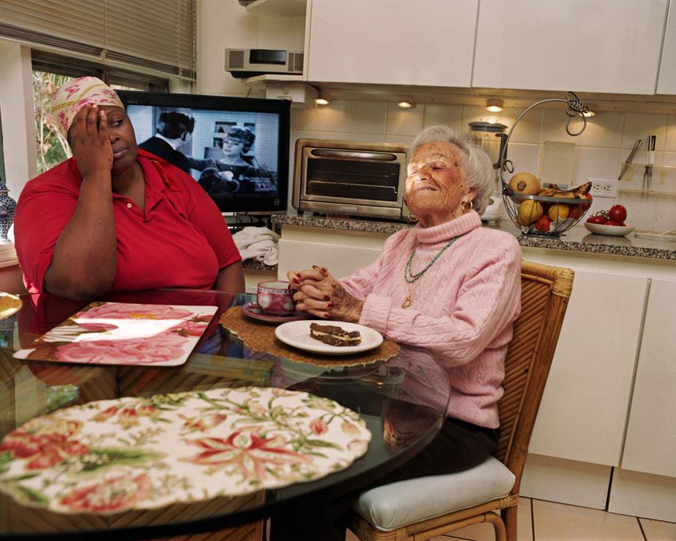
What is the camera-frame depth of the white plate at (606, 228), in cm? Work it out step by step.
Opposite edges: (584, 226), (633, 230)
Real size across the view ≈ 19.2 cm
Size in the image = √((633 − 584)² + (230 − 226)²) = 49 px
Focal length ≈ 590 px
Distance = focal length × real size ÷ size in the image = 590 × 19.2 ÷ 49 = 231.2 cm
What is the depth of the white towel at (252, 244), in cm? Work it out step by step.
Opposite edges: (232, 237), (278, 237)
Real size across the view ≈ 20.2 cm
Size in the image = 278 − 232 = 46 px
Distance = focal length × real size ÷ size in the image = 590 × 20.2 ÷ 46 = 259.1 cm
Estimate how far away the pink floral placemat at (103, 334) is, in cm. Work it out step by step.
Opposite edges: (15, 353), (188, 358)
Real size across the view ≈ 33.8 cm
Size in the image = √((188 − 15)² + (358 − 353)²) = 173 px
Distance = focal length × real size ÷ size in the image = 590 × 33.8 ÷ 173 = 115.3 cm
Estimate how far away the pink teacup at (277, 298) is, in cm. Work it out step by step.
Opposite edges: (256, 301), (293, 301)
Real size across the view ≈ 8.6 cm
Size in the image = 293 − 256 = 37 px
Distance = focal length × real size ÷ size in the image = 590 × 8.6 ÷ 37 = 137.1 cm
